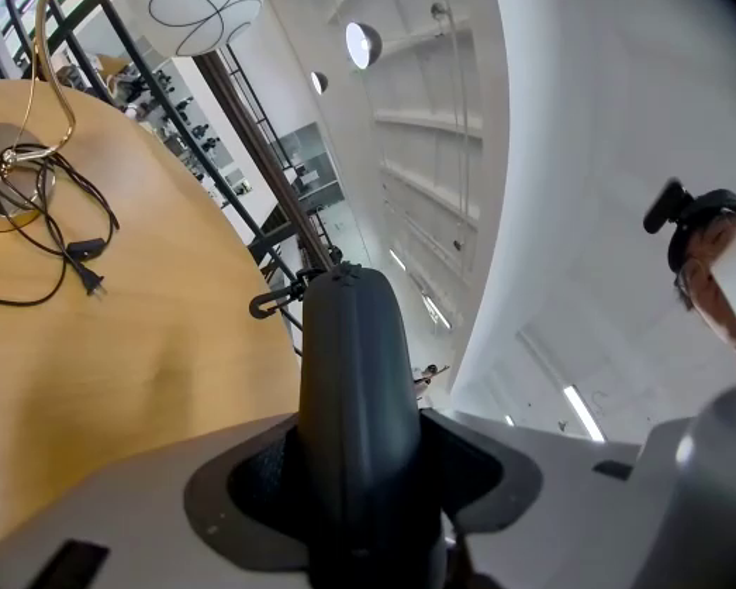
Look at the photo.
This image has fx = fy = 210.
**Quick one: depth of the point near <352, 372>? I need it in centimetres. Use a full sentence.**
The point near <352, 372> has a depth from the camera of 8.7 cm.

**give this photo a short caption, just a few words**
tilted view of a loft-style room

**what is distance of pixel <491, 226> to the camera
I need it in centimetres. Use a full sentence.**
Pixel <491, 226> is at a depth of 147.9 cm.

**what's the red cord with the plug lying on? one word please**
table (the cord is black)

**I'd like the distance from the camera to pixel <337, 417>. I need it in centimetres. Use a full sentence.**
The distance between the lens and pixel <337, 417> is 7.8 cm.

**How far away from the viewer does pixel <193, 182> sit? I need it in centimetres. Use a full sentence.**
Seen from the camera, pixel <193, 182> lies at a depth of 50.2 cm.

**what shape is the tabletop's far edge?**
it's curved, like part of a rounded outline.

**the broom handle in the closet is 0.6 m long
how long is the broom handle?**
the broom handle is 0.6 m long.

